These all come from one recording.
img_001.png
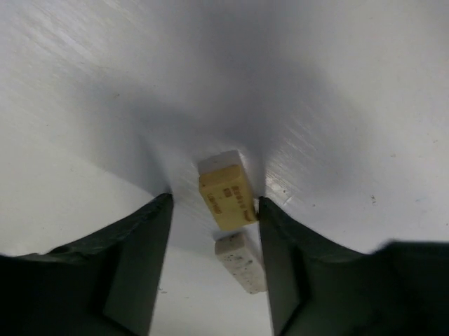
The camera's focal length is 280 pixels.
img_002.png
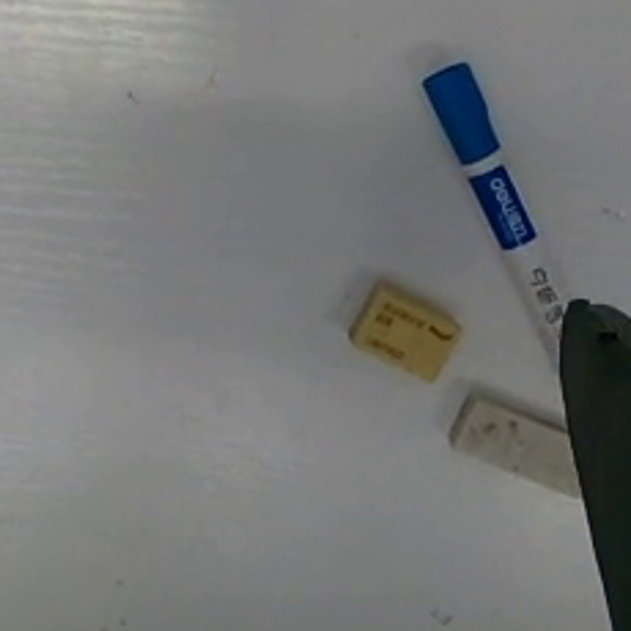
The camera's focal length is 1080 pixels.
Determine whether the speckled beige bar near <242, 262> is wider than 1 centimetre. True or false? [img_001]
true
